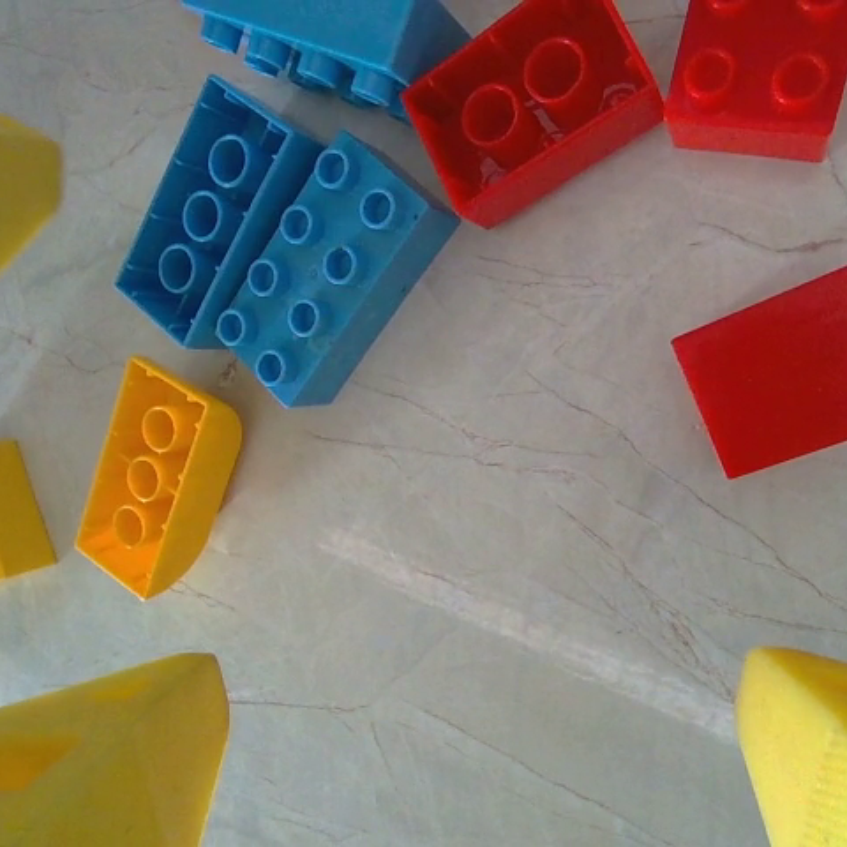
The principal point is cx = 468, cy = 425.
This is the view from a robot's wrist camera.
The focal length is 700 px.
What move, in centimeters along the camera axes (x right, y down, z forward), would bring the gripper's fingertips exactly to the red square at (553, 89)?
(1.6, -10.6, 5.3)
